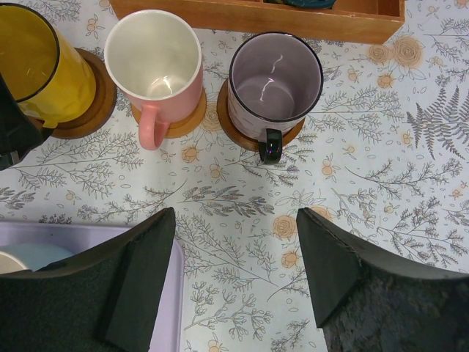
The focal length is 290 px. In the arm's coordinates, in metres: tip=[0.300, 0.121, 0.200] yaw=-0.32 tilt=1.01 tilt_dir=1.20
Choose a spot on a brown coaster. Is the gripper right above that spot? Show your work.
Brown coaster: at (245, 142)
Spot straight below the gripper: (225, 216)
Offset right in the picture ≈ 0.023 m
Offset up in the picture ≈ 0.087 m
Picture right, in the arm's axes = (cos(yaw), sin(yaw)) = (cos(-0.32), sin(-0.32)) = (0.949, -0.315)
Picture up, in the arm's axes = (-sin(yaw), cos(yaw)) = (0.315, 0.949)
Move = offset right × picture right + offset up × picture up = 0.023 × (0.949, -0.315) + 0.087 × (0.315, 0.949) = (0.049, 0.075) m
Target = tip + move = (0.300, 0.121) + (0.049, 0.075) = (0.349, 0.196) m
Distance to move = √(0.049² + 0.075²) = 0.090 m
Lined up (within 0.02 m)? 0.090 ≥ 0.02, so no
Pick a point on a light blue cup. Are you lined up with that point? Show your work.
Light blue cup: at (33, 257)
Spot straight below the gripper: (225, 216)
Offset right in the picture ≈ -0.167 m
Offset up in the picture ≈ -0.034 m
Picture right, in the arm's axes = (cos(yaw), sin(yaw)) = (cos(-0.32), sin(-0.32)) = (0.949, -0.315)
Picture up, in the arm's axes = (-sin(yaw), cos(yaw)) = (0.315, 0.949)
Move = offset right × picture right + offset up × picture up = -0.167 × (0.949, -0.315) + (-0.034) × (0.315, 0.949) = (-0.169, 0.020) m
Target = tip + move = (0.300, 0.121) + (-0.169, 0.020) = (0.131, 0.141) m
Distance to move = √((-0.169)² + 0.020²) = 0.170 m
Lined up (within 0.02 m)? 0.170 ≥ 0.02, so no
